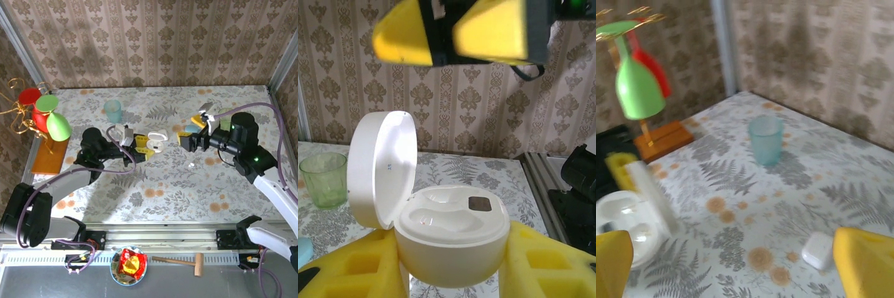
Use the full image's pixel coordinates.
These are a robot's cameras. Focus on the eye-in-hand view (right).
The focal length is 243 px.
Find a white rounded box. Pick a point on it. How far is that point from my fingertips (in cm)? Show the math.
Where the fingertips would meet: at (733, 241), depth ≈ 9.3 cm
White rounded box: at (818, 251), depth ≈ 38.0 cm
Ahead = object depth − fingertip depth = 38.0 − 9.3 = 28.7 cm
Right of the fingertips ≈ 13.8 cm
Down from the fingertips ≈ 12.6 cm
Straight-line distance = √(ahead² + right² + down²) = √(28.7² + 13.8² + 12.6²) = 34.2 cm
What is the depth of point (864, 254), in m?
0.074
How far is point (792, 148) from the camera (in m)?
0.613
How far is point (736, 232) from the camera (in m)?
0.451
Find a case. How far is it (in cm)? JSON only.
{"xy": [629, 223], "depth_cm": 16.9}
